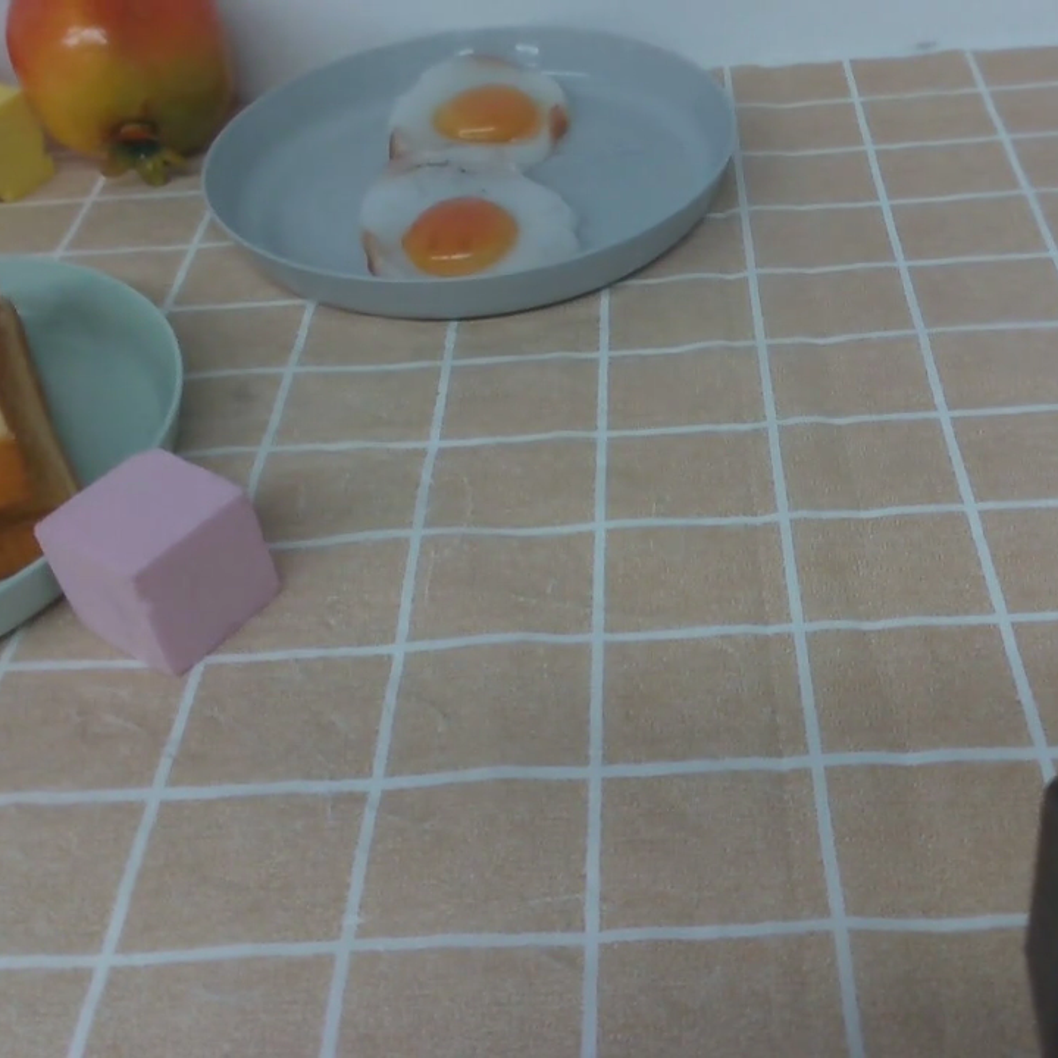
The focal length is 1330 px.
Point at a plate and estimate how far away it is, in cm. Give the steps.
Location: (638, 163)
Edge pixels: (208, 203), (737, 144)
Apparent size = sqrt((737 - 208)^2 + (203 - 144)^2) = 532 px
Physical size: about 18.6 cm
Distance = focal length * physical size / apparent size = 1330 * 18.6 / 532 = 46.5 cm
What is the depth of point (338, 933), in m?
0.265
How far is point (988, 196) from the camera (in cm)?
45.7
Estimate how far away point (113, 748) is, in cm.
30.4
